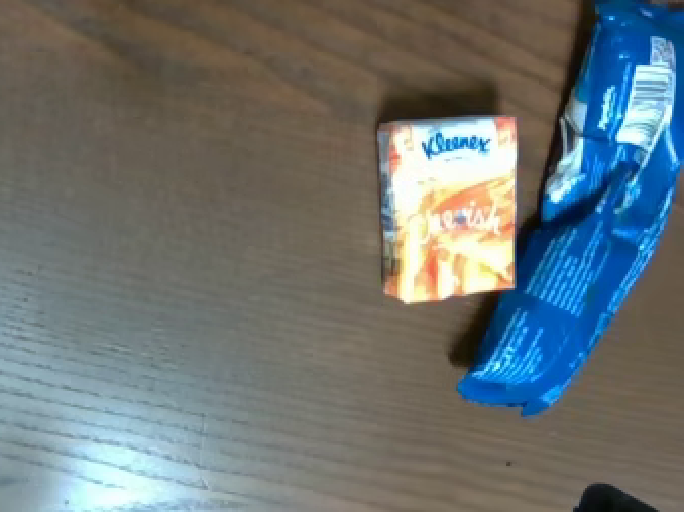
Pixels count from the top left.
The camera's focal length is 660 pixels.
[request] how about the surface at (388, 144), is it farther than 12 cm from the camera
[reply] Yes
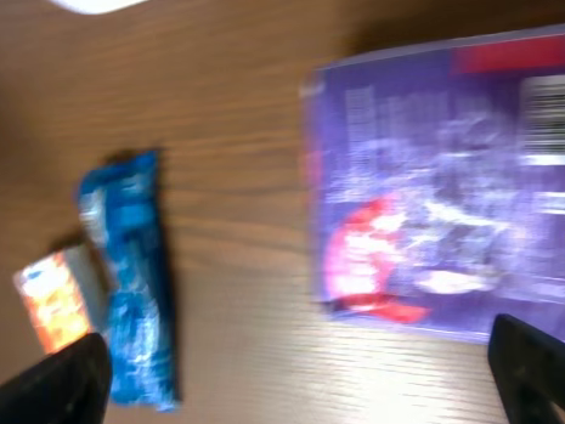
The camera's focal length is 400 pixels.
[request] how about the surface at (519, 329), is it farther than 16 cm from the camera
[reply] No
